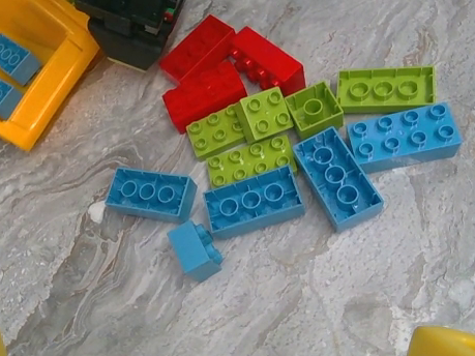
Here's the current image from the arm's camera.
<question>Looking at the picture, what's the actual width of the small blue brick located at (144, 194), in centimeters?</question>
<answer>4 centimeters</answer>
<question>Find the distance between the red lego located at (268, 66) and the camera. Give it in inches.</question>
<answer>12 inches</answer>
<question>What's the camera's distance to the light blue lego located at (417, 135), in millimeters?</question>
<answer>259 millimeters</answer>
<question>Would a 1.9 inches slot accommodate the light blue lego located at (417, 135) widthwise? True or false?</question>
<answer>True</answer>
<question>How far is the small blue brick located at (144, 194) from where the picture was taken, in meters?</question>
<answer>0.31 meters</answer>
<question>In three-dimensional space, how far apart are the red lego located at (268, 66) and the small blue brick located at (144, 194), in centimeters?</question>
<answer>13 centimeters</answer>
